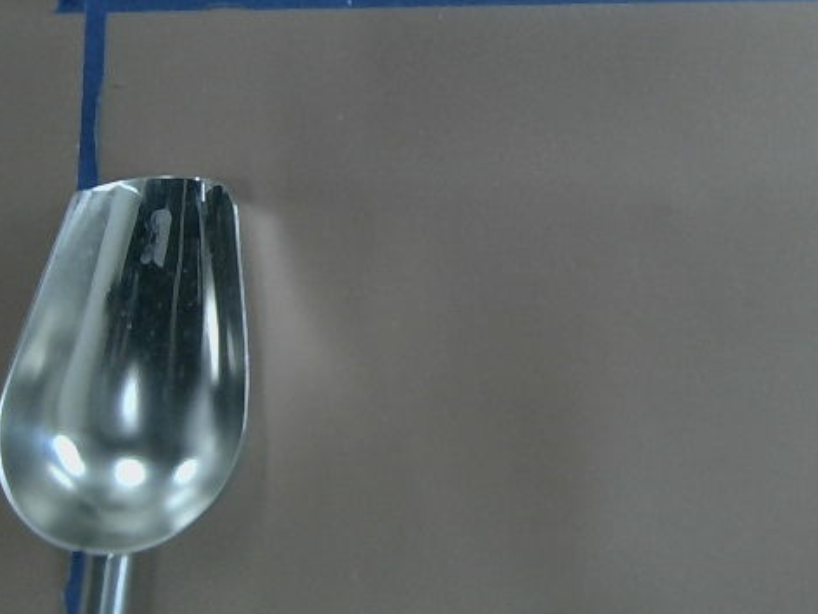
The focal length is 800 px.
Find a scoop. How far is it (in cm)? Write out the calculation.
Position in the image: (120, 422)
Endpoints: (9, 375), (239, 449)
Size in the image = √((239 − 9)² + (449 − 375)²) = 242 px
Real size ≈ 9.5 cm
Depth = focal length × real size / size in the image = 800 × 9.5 / 242 = 31.4 cm
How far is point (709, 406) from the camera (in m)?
0.324
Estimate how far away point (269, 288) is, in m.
0.342
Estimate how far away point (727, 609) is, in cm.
32.1
